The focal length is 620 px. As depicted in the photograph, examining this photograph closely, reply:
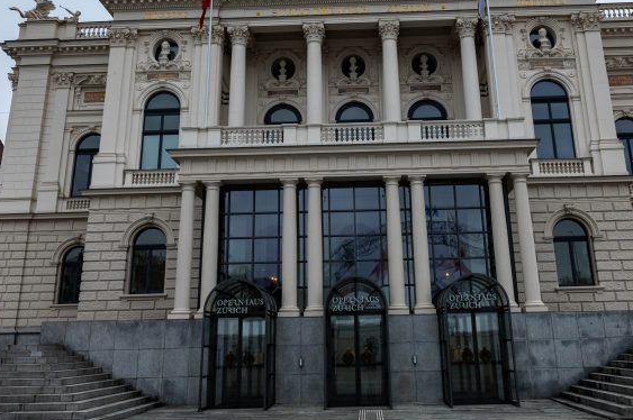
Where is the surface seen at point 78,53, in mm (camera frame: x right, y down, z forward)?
(-13008, -8641, 33719)

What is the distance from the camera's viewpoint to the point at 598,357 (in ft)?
73.2

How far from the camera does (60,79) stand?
1325 inches

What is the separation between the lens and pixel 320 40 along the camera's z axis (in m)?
29.0

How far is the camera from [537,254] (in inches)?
1031

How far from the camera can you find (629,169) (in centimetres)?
3027

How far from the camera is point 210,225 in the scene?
24334mm

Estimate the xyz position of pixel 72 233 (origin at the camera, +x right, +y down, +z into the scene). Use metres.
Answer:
(-12.10, 1.05, 31.57)

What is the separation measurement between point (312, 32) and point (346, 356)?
15390 millimetres

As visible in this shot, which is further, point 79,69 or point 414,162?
point 79,69

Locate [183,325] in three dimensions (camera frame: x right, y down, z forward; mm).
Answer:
(-4856, 4175, 23535)

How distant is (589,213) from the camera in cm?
2626

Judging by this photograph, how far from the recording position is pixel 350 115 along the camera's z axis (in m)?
30.4

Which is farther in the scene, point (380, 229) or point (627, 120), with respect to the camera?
point (627, 120)

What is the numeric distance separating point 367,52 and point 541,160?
10208 millimetres

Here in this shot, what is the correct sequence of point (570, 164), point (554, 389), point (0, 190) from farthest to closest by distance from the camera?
point (0, 190) → point (570, 164) → point (554, 389)

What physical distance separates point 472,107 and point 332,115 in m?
6.95

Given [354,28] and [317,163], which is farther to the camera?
[354,28]

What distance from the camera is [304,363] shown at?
22.5 metres

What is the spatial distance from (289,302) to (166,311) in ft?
22.4

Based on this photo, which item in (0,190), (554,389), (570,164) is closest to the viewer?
(554,389)

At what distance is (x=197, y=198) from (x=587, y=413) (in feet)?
52.4

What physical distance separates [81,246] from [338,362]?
1621 cm
